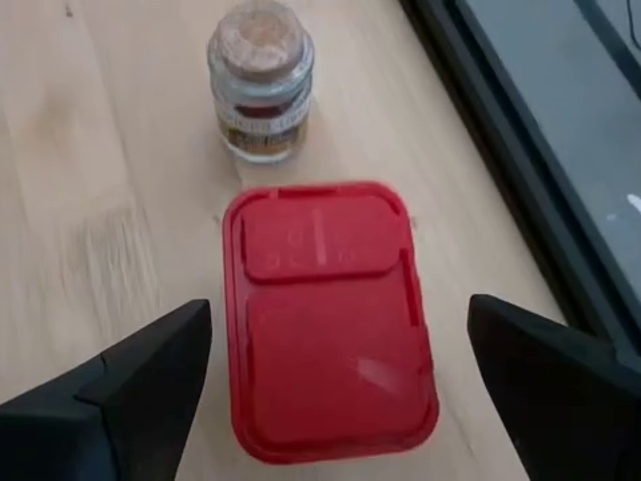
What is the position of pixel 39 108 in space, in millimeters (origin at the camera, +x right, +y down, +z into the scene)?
(-133, -62, 195)

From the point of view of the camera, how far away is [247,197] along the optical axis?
0.353 ft

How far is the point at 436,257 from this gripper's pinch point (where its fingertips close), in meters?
0.098

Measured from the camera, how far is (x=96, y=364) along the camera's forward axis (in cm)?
6.8

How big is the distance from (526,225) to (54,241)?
208 mm

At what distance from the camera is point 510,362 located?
8.8 centimetres

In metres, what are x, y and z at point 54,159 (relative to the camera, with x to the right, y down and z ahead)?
(-0.122, -0.037, 0.189)

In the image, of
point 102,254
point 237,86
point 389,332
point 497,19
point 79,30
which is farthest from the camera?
point 497,19

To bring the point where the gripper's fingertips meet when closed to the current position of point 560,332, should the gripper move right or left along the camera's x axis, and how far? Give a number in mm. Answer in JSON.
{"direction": "right", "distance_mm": 42}

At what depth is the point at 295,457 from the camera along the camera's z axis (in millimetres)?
93

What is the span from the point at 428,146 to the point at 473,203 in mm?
35

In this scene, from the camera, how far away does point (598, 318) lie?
0.179 metres

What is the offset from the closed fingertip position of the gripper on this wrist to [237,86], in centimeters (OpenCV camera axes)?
(-3.3, -7.4, 4.1)

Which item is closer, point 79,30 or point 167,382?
point 167,382

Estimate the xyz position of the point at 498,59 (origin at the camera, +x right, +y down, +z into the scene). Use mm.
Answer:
(84, -85, 208)

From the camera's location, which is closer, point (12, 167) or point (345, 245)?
point (345, 245)

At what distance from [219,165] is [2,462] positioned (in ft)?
0.552

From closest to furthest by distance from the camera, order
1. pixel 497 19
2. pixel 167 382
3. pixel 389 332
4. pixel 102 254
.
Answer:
pixel 167 382 < pixel 389 332 < pixel 102 254 < pixel 497 19

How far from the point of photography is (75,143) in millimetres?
192

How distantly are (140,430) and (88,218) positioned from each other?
142mm

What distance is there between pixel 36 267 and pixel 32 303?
0.015 m

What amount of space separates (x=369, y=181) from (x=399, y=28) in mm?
91

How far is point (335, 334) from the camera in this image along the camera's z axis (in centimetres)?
10.0

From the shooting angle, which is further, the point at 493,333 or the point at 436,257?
the point at 436,257

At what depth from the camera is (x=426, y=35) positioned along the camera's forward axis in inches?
9.00

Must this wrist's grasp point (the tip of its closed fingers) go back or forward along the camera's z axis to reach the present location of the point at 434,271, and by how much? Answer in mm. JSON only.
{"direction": "forward", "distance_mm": 83}

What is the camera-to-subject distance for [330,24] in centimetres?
22.7
